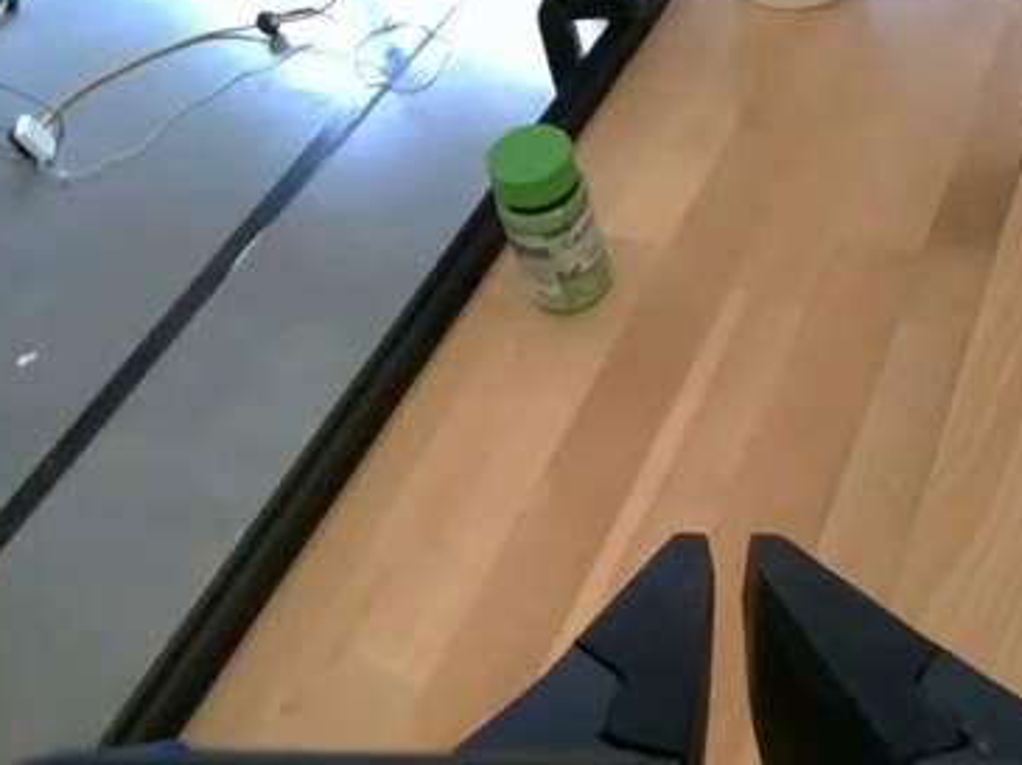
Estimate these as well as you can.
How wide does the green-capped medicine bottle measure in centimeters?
4.3 centimetres
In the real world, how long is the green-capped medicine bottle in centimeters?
10.2 centimetres
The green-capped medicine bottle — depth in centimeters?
44.5 centimetres
